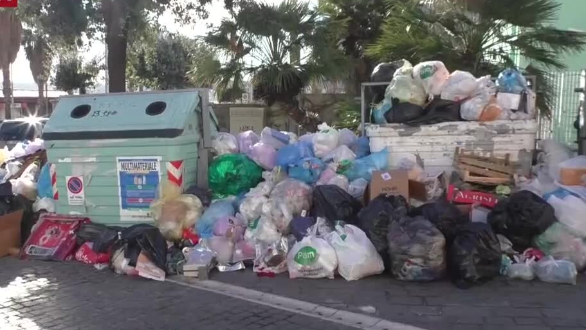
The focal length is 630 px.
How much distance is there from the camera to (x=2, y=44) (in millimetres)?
27787

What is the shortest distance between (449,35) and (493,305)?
195 inches

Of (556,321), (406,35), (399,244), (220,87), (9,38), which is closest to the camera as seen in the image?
(556,321)

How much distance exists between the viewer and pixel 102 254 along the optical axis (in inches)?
235

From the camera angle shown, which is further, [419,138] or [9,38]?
[9,38]

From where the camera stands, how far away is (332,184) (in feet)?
20.5

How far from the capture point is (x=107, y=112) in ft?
22.1

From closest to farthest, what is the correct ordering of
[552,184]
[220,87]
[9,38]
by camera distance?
1. [552,184]
2. [220,87]
3. [9,38]

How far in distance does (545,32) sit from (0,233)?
7156 millimetres

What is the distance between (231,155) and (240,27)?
465 centimetres

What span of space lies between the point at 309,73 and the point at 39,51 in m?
26.8

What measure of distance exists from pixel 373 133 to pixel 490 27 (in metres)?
2.96

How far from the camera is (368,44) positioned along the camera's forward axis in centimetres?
1125

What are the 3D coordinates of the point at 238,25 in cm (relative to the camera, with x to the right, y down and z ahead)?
(-96, -244, 1095)

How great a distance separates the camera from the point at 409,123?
666 cm

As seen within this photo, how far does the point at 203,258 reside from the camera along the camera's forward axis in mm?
5671

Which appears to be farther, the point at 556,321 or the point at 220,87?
the point at 220,87

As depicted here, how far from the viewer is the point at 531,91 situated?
269 inches

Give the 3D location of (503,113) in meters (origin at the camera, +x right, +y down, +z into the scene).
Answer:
(2.15, -0.52, 6.60)

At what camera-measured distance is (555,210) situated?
569cm

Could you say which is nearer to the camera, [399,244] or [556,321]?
[556,321]

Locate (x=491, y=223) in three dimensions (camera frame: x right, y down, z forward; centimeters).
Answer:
(179, 53, 582)

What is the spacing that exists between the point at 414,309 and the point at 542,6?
220 inches
